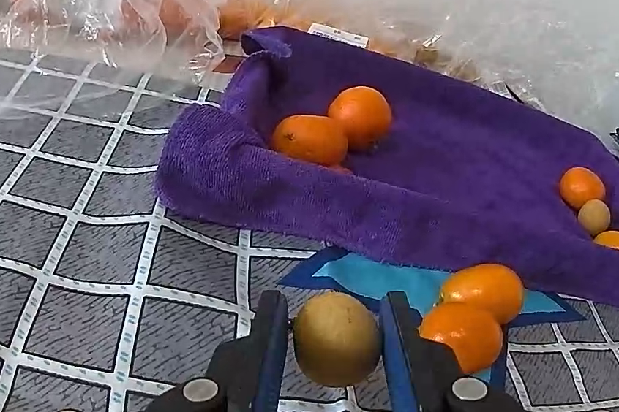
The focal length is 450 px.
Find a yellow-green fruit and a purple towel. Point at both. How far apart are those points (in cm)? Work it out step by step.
Yellow-green fruit: at (337, 334), depth: about 10.3 cm
Purple towel: at (459, 188), depth: about 29.4 cm
Gap in the image plane: about 9.1 cm
Depth gap = 29.4 - 10.3 = 19.1 cm
Total distance = sqrt(gap in the image plane^2 + depth gap^2) = sqrt(9.1^2 + 19.1^2) = 21.2 cm
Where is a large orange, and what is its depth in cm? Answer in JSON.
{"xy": [463, 327], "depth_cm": 17.0}
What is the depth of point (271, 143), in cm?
24.1
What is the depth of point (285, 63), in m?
0.29
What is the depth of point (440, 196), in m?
0.28
